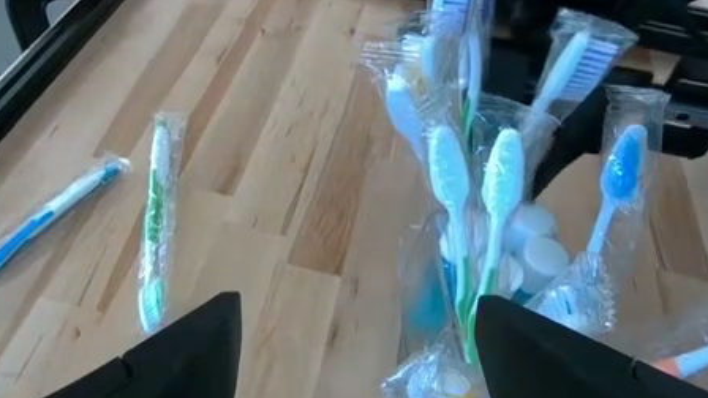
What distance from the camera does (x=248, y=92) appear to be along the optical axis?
1.486ft

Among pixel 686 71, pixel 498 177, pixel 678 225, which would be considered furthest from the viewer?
pixel 678 225

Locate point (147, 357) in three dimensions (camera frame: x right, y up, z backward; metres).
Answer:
(-0.030, -0.023, -0.071)

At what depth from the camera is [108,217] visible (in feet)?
1.136

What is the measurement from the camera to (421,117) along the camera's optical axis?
8.39 inches

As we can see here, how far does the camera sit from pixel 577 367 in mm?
73

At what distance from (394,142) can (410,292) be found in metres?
0.143

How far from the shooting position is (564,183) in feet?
1.433

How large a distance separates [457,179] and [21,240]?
0.284 m

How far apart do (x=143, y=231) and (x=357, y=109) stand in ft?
0.700

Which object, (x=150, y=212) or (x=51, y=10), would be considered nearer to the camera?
(x=150, y=212)

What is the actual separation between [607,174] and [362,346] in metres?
0.169

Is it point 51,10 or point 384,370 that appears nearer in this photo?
point 384,370

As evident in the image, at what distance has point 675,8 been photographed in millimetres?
564

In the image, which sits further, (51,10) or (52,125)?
(51,10)

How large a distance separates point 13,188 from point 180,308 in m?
0.160

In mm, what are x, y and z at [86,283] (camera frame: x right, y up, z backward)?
(-172, -54, -311)

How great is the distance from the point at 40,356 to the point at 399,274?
23.1 centimetres

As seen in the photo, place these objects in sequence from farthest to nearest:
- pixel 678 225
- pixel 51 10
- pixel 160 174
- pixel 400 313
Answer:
pixel 51 10, pixel 678 225, pixel 160 174, pixel 400 313

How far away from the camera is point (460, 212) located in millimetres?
207

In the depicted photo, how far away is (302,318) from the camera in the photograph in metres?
0.321

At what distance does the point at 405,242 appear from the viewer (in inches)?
14.68

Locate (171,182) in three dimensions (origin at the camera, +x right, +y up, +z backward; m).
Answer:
(-0.137, 0.012, -0.374)
